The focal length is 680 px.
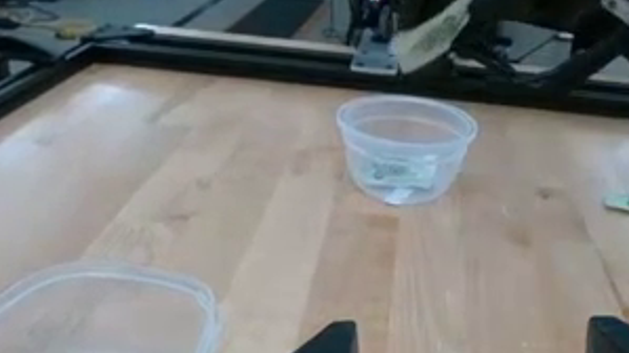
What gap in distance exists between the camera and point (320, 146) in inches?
23.77

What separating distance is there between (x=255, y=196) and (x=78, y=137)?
18.1cm

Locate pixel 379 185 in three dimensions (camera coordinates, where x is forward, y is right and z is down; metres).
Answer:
(0.513, 0.051, 0.008)

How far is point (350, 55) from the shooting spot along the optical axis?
0.794 metres

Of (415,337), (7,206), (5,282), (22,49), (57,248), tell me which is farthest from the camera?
(22,49)

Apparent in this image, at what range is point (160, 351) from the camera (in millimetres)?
353

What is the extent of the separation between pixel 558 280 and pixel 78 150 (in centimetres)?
38.9

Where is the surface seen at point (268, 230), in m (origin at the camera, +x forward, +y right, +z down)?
(0.469, -0.030, 0.037)

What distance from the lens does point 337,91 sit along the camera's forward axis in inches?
29.28

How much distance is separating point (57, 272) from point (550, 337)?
289mm

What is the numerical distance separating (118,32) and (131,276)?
19.18 inches

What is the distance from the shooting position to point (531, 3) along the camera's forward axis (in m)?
0.420

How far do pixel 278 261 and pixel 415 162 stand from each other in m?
0.131

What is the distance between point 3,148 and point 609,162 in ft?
1.694

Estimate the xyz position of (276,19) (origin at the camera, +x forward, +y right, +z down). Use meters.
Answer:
(3.472, -0.171, -0.768)

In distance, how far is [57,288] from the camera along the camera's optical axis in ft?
1.321

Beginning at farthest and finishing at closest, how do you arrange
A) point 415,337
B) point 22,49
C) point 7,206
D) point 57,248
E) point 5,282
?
point 22,49, point 7,206, point 57,248, point 5,282, point 415,337

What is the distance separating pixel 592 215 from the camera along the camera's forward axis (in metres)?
0.504

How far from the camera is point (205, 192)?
51.6 cm

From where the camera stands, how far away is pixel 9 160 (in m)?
0.558

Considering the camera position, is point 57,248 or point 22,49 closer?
point 57,248

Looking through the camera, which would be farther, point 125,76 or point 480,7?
point 125,76
